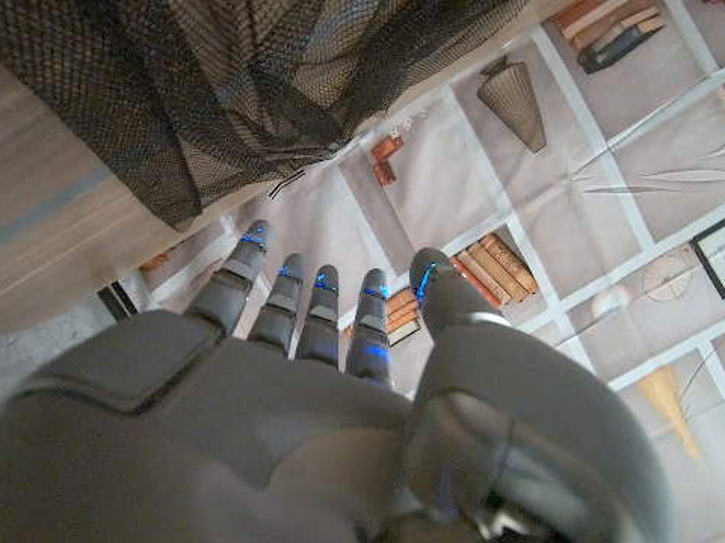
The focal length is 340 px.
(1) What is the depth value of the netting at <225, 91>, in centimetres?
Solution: About 22.8 cm from the camera.
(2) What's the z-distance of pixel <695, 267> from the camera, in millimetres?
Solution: I'd estimate 527 mm.
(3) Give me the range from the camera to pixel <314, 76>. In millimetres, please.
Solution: It's 275 mm away.
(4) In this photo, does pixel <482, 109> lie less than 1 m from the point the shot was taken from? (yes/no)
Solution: yes
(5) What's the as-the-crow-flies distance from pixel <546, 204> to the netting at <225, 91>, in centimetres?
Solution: About 46.4 cm, straight-line.
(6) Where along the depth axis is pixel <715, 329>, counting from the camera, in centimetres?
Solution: 53.3 cm from the camera.
